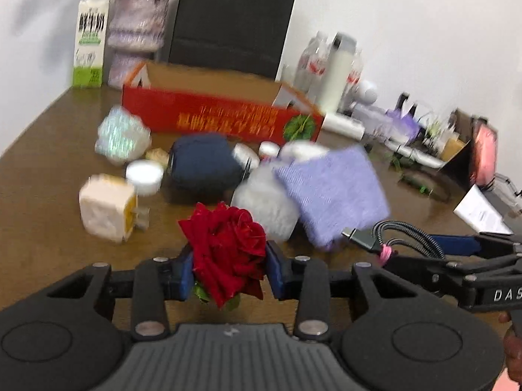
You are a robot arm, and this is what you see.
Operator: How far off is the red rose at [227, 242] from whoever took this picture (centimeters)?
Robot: Maybe 13.6 centimeters.
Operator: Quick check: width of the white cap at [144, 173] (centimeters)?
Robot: 3.9 centimeters, roughly.
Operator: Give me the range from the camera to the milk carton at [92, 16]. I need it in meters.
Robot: Its depth is about 0.487 meters.
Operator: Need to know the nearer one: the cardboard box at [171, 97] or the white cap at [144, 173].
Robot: Closer: the white cap
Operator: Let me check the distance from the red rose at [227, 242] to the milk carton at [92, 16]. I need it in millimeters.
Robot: I'd say 610 millimeters.
